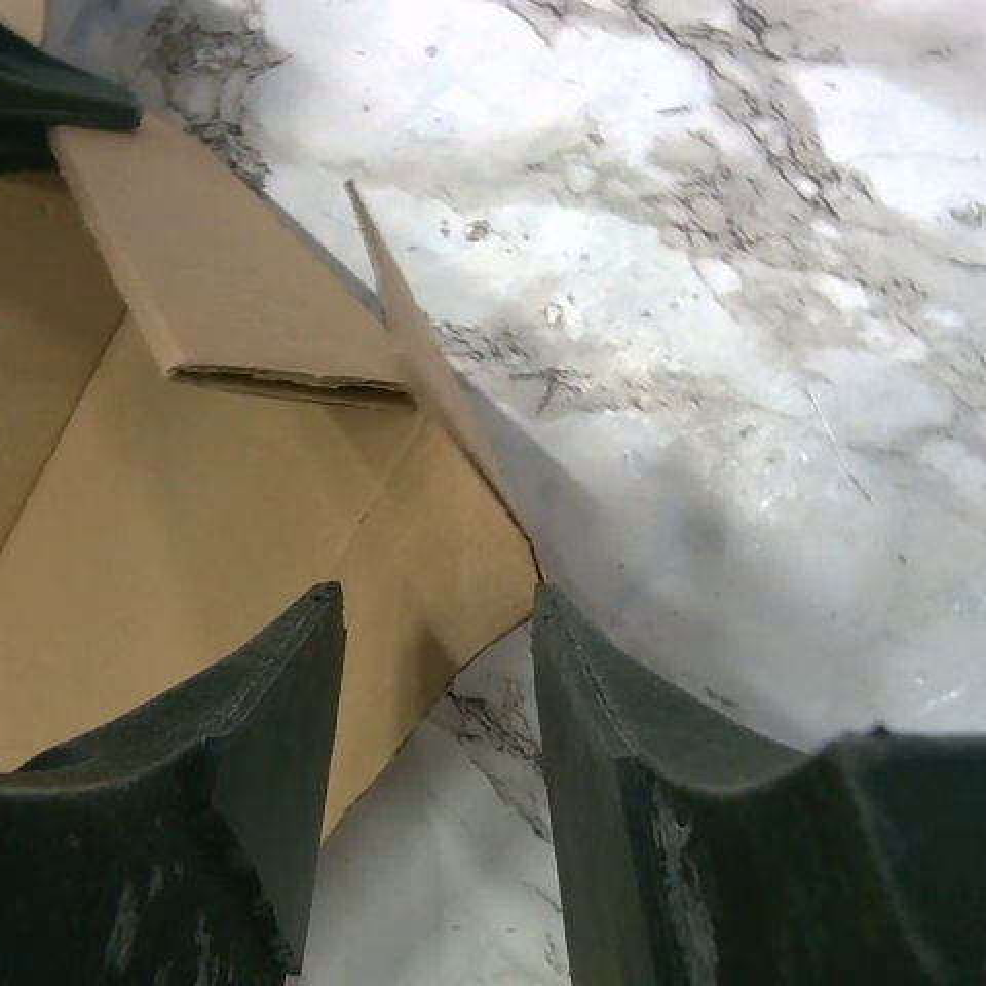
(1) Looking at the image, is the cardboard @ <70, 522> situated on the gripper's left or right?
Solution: left
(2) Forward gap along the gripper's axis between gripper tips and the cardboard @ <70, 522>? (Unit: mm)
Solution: 124
